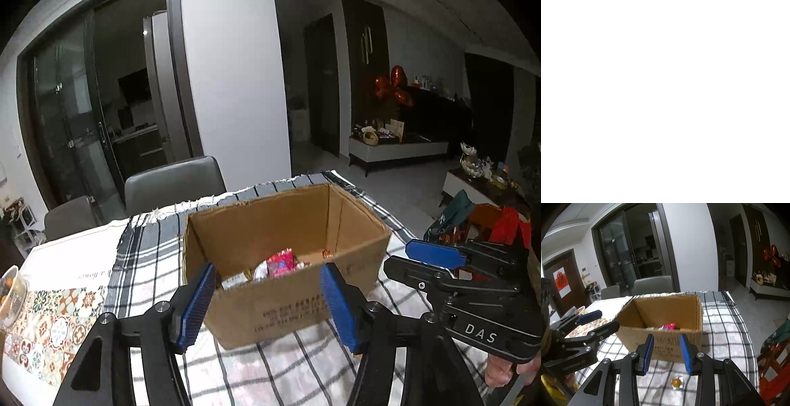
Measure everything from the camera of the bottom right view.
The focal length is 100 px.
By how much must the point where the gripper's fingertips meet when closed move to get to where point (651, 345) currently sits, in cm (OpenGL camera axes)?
(-1.8, -0.3, 2.7)

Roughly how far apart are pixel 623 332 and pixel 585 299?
2.390 metres

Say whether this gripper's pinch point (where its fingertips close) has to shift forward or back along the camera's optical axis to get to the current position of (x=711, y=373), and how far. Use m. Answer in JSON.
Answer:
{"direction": "back", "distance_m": 0.074}

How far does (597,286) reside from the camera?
5.887 feet

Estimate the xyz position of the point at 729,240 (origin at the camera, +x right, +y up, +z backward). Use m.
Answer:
(2.085, 2.341, -2.050)

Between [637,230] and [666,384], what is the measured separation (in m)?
4.159

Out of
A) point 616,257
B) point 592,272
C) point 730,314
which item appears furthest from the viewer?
point 592,272

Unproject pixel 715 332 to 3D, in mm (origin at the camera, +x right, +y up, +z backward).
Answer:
(183, -81, -322)

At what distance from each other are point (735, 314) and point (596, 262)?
2394 millimetres

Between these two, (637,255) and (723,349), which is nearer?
(723,349)

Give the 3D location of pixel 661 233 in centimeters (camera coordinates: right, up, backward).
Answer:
(-7.6, 114.2, -108.9)

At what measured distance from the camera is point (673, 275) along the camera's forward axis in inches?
53.56

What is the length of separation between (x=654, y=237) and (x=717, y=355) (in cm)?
172.9

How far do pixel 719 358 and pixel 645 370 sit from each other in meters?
0.265

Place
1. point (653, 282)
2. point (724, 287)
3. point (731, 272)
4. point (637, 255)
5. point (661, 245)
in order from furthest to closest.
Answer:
point (637, 255) > point (731, 272) > point (724, 287) > point (661, 245) > point (653, 282)

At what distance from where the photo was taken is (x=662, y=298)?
307 millimetres

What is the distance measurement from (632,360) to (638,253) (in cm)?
419.9

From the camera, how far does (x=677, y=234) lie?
96.6cm

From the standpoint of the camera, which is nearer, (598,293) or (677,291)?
(677,291)

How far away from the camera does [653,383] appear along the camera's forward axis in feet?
0.718

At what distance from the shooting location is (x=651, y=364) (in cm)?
27.3

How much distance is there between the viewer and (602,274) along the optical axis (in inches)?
64.21

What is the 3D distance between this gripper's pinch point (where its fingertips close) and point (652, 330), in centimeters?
6.3

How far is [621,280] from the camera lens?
69.15 inches

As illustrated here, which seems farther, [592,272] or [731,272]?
[731,272]

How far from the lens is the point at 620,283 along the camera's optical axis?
71.79 inches

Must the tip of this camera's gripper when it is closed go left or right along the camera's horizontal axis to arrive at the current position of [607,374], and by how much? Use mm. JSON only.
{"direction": "left", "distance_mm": 46}
